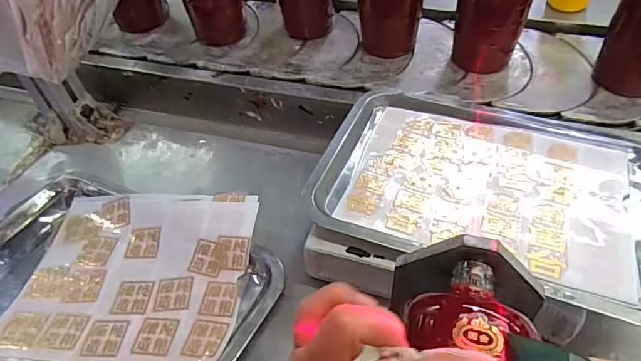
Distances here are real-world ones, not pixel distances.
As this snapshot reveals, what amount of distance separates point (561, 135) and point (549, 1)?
0.951 ft

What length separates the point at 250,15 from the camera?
0.68 m

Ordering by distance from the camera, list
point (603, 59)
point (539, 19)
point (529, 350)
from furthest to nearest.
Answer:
point (539, 19), point (603, 59), point (529, 350)

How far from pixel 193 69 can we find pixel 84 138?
0.521ft

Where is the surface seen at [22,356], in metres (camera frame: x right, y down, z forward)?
(-0.240, 0.142, 0.376)

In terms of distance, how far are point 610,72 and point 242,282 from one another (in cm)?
48.5

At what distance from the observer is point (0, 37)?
36.5cm

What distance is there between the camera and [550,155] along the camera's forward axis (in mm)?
433

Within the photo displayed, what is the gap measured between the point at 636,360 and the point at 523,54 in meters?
0.39

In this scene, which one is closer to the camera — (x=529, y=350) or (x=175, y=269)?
(x=529, y=350)

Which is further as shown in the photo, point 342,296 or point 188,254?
point 188,254

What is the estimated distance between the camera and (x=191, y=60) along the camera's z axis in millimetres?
610

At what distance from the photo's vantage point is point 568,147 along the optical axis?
435 millimetres

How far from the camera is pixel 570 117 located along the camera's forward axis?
501 mm

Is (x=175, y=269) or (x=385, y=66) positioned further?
(x=385, y=66)

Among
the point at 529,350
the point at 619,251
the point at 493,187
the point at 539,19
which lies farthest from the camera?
the point at 539,19

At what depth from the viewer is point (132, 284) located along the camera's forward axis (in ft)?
1.38

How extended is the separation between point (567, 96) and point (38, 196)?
604 mm

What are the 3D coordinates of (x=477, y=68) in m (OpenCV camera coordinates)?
(0.199, -0.142, 0.563)

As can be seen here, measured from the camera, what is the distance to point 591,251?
14.11 inches

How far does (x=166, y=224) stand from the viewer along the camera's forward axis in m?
0.45

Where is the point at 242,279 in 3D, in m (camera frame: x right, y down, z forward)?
(-0.070, 0.090, 0.412)
